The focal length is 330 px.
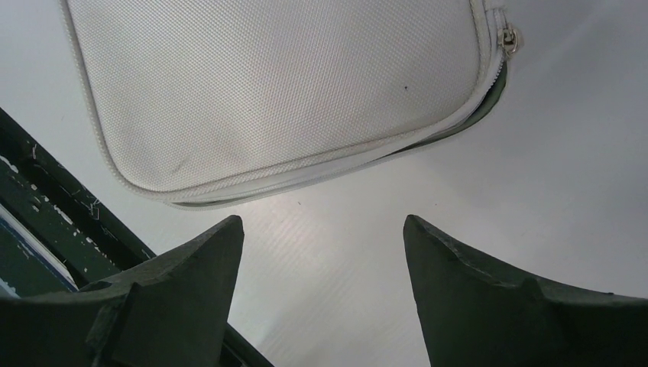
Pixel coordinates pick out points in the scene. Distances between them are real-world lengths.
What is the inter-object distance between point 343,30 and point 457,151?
131mm

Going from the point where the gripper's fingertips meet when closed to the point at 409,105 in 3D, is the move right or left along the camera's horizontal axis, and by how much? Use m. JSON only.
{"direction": "right", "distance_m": 0.041}

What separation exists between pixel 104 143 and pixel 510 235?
27.8 centimetres

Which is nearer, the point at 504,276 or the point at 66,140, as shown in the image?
the point at 504,276

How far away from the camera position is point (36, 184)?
33.4 centimetres

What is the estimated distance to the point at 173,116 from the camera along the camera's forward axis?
182 millimetres

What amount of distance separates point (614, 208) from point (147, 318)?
0.282m

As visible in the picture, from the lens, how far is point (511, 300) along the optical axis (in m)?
0.064

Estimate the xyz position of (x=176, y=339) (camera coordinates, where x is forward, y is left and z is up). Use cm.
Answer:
(8.1, 3.8, -3.9)

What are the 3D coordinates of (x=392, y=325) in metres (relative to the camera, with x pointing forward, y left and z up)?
(0.273, -0.054, -0.118)

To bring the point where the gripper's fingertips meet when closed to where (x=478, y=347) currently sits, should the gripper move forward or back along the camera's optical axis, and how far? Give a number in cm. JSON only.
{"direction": "back", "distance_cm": 7.1}

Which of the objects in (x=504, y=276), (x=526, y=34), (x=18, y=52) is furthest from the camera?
(x=18, y=52)

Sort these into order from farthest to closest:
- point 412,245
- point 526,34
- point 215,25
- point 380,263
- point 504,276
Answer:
point 380,263
point 526,34
point 215,25
point 412,245
point 504,276

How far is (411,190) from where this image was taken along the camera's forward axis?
0.251 meters

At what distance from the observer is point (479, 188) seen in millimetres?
240

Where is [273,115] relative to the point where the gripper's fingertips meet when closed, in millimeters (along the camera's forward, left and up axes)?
(19, 26, 52)

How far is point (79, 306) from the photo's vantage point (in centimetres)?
5.0

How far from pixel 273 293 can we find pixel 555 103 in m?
0.263

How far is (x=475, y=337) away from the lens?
7.9 cm

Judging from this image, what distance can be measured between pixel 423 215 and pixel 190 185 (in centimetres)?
16.7

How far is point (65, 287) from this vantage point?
33.9cm

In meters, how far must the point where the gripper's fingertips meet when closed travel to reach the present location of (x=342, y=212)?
0.117

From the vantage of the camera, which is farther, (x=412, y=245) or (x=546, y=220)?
(x=546, y=220)

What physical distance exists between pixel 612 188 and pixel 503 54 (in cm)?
14.7

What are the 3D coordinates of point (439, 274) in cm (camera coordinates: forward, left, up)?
(10.3, -3.5, -2.8)

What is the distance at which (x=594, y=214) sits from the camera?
227 millimetres

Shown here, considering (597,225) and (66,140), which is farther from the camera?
(66,140)
